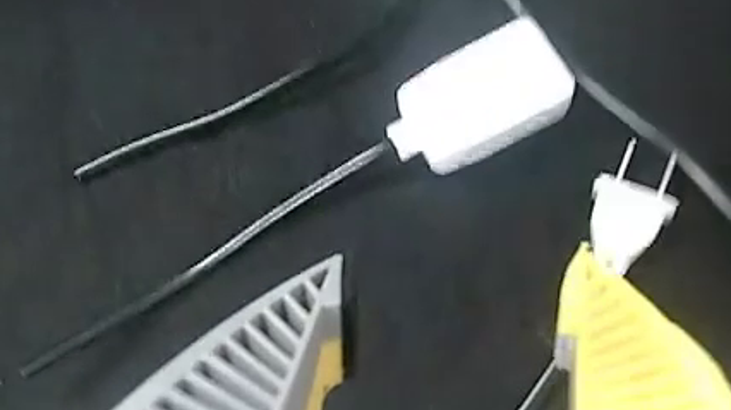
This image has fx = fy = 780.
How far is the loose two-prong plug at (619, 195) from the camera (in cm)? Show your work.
Actual size ~ 2.3 cm
Edge pixels: (596, 178), (663, 227)
Apparent size = sqrt((663 - 596)**2 + (227 - 178)**2) = 83 px
Depth = focal length * actual size / apparent size = 780 * 2.3 / 83 = 21.6 cm
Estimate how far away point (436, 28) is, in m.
0.264
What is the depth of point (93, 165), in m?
0.259
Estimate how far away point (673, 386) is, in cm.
9.0
